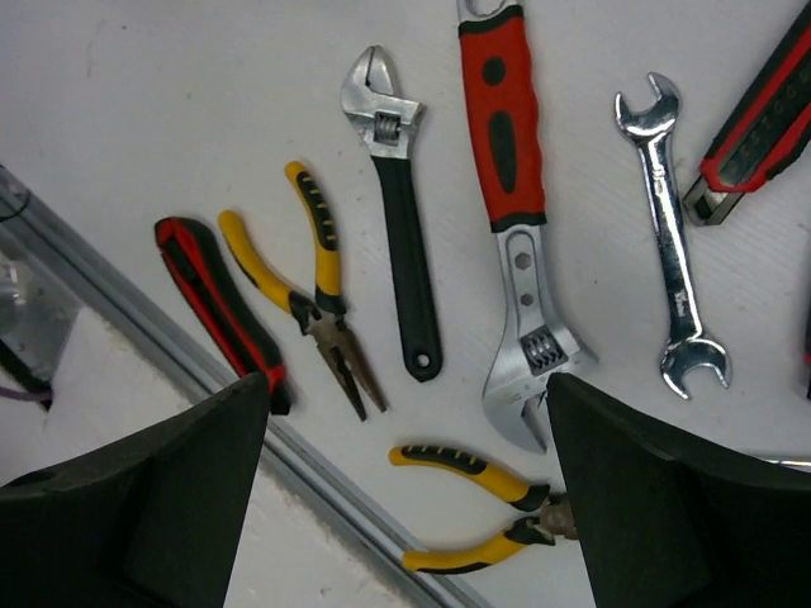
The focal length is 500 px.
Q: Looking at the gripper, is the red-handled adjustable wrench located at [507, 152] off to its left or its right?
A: From what I can see, right.
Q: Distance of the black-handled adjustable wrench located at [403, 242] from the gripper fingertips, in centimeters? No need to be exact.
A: The fingertips are 15 centimeters from the black-handled adjustable wrench located at [403, 242].
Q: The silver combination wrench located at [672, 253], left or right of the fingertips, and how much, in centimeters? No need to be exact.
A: 13 centimeters to the right to line up with the silver combination wrench located at [672, 253].
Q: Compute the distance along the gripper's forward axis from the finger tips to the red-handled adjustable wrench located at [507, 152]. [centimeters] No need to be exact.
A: 14 centimeters more.
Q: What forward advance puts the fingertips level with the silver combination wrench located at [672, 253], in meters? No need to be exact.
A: Approx. 0.10 meters.
